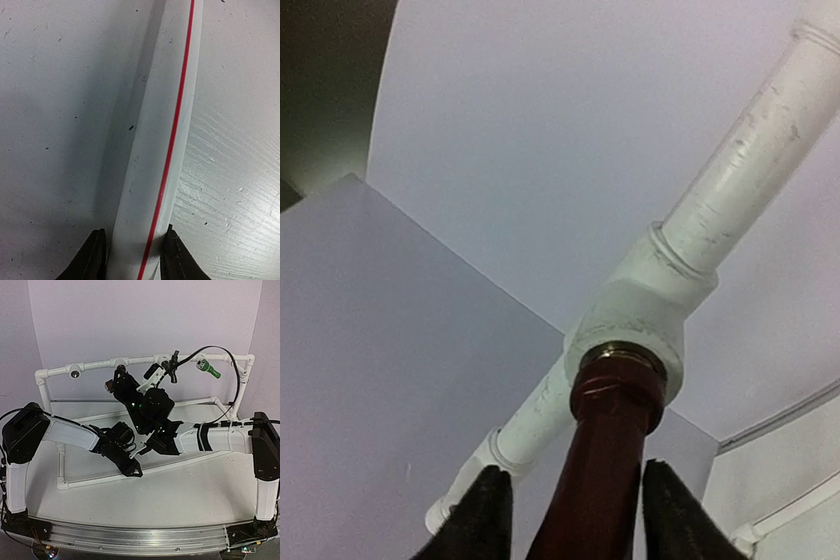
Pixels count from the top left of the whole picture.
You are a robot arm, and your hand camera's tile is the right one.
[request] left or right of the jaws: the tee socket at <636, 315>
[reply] Right
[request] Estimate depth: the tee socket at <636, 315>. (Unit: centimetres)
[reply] 12.3 centimeters
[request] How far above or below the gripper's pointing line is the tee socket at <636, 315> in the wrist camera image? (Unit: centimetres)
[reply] 2.3 centimeters up
